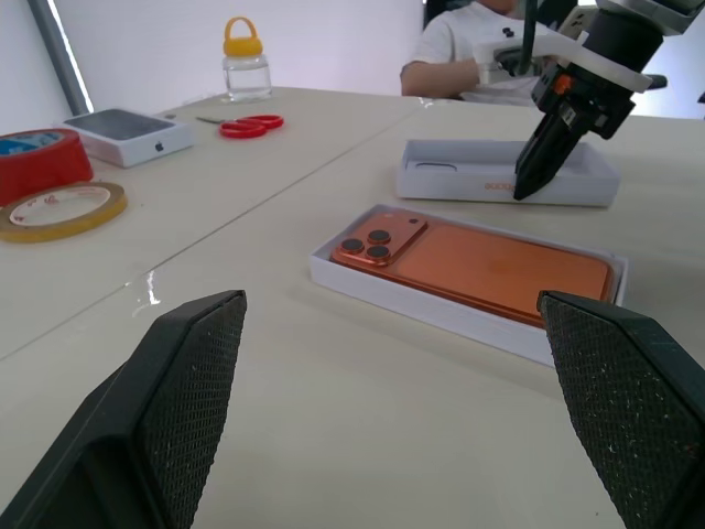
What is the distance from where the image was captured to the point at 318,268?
10.67 inches

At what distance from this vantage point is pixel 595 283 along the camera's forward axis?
0.234 metres

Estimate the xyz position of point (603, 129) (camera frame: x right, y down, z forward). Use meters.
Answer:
(0.174, -0.096, 0.298)

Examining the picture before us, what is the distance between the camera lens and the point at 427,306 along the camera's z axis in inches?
9.25

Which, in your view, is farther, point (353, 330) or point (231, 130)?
point (231, 130)

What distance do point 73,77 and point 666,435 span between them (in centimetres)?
97.9

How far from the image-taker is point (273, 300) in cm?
26.7

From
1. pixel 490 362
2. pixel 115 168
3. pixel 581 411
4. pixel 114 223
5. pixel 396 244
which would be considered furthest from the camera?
pixel 115 168

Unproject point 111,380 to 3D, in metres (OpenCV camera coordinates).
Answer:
(-0.036, 0.017, 0.064)

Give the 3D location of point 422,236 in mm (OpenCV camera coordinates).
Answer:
(46, -20, 286)

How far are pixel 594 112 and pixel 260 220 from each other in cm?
25.7

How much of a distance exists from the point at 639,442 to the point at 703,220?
33.7 centimetres

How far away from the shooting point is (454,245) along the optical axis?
0.275 metres

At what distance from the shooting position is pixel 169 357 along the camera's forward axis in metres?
0.067

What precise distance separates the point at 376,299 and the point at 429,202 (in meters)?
0.148

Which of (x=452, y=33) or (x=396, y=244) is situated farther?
(x=452, y=33)

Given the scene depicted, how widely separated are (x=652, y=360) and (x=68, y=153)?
1.669 ft

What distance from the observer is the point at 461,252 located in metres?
0.267

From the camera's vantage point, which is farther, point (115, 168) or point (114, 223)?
point (115, 168)

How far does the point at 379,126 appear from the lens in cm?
56.9

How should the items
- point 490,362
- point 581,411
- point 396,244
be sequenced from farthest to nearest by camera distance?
point 396,244 → point 490,362 → point 581,411

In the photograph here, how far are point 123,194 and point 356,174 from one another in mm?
219

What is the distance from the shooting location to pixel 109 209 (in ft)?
1.225
